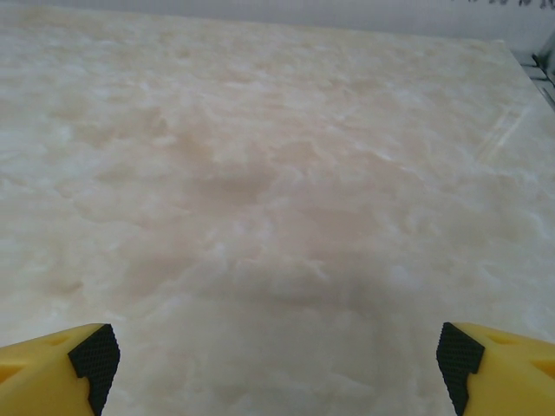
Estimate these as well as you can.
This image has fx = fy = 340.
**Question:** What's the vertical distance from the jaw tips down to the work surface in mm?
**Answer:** about 94 mm

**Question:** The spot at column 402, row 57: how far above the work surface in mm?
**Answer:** about 0 mm

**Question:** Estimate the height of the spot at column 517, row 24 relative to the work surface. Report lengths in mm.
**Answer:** about 16 mm

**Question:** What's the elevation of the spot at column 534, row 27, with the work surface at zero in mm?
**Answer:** about 15 mm

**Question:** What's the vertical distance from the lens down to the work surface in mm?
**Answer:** about 190 mm

